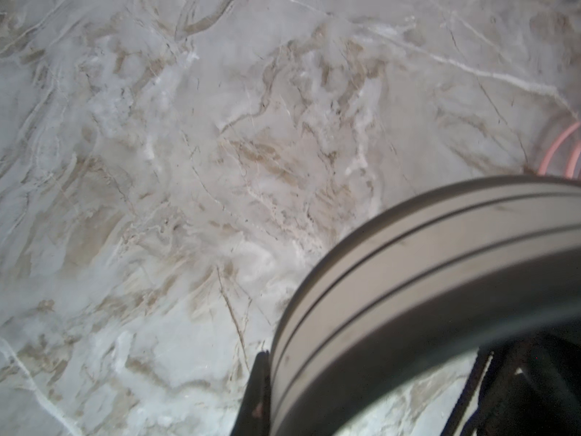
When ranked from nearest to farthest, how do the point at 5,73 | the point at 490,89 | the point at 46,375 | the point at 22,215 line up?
the point at 46,375 → the point at 22,215 → the point at 5,73 → the point at 490,89

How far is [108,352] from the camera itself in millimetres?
189

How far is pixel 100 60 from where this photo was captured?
238 mm

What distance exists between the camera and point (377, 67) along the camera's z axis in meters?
0.27

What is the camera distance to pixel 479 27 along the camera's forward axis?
0.974 feet

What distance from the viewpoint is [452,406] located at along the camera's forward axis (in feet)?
0.69

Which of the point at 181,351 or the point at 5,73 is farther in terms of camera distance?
the point at 5,73

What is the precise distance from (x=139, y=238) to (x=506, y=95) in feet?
1.31

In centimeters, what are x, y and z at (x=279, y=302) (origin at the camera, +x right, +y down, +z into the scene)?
(-1.1, 7.0, 21.2)

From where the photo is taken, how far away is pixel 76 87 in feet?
0.75

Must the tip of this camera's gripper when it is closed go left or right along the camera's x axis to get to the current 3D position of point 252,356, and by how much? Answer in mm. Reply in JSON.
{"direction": "left", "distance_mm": 28}

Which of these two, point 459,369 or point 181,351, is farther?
point 459,369

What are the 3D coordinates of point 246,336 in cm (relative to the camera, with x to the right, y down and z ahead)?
(-3.8, 9.5, 20.3)

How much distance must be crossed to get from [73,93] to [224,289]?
0.732ft

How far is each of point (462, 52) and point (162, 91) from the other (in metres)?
0.32

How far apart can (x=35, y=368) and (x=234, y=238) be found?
0.596 feet

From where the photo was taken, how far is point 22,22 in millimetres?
237

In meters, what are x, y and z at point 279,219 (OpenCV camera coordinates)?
(-0.011, 0.002, 0.226)

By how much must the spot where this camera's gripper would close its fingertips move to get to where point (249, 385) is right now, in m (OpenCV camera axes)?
(-0.009, -0.006, -0.017)

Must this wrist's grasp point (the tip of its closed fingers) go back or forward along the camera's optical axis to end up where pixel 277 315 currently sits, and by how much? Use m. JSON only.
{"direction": "forward", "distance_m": 0.118}

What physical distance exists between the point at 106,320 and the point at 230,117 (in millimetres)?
199

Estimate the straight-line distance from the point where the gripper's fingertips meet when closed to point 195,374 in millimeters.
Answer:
142

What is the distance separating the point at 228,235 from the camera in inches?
8.59

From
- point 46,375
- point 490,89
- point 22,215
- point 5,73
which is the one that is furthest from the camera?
point 490,89

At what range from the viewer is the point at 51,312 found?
0.624 ft

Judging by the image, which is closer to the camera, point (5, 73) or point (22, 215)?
point (22, 215)

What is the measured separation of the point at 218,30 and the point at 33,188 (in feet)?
0.73
